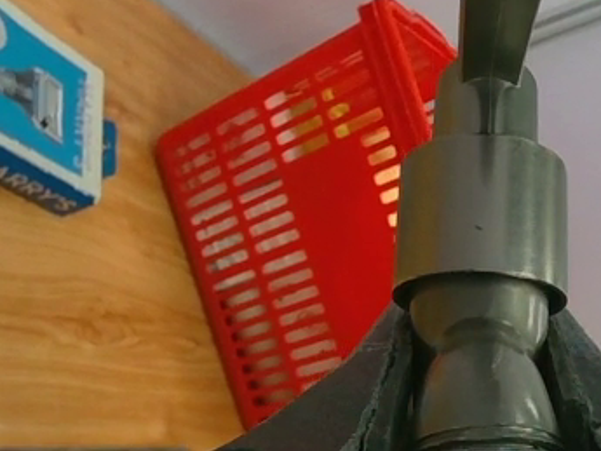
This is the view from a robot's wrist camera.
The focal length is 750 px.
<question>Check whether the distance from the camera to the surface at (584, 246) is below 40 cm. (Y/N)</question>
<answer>N.</answer>
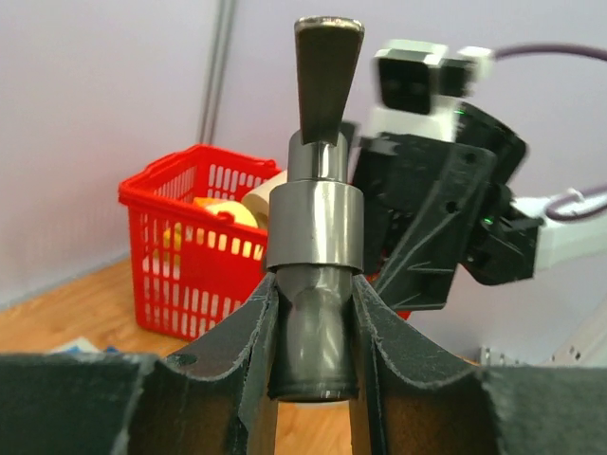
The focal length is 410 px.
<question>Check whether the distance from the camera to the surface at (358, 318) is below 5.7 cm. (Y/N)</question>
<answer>N.</answer>
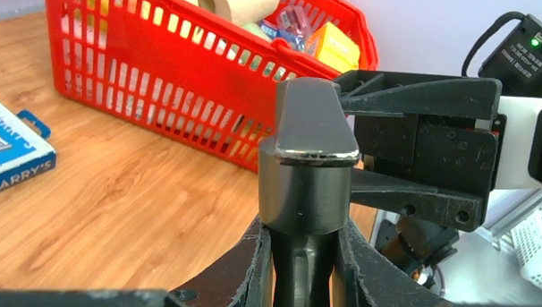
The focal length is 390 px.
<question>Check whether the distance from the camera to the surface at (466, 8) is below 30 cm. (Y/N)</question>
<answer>N.</answer>
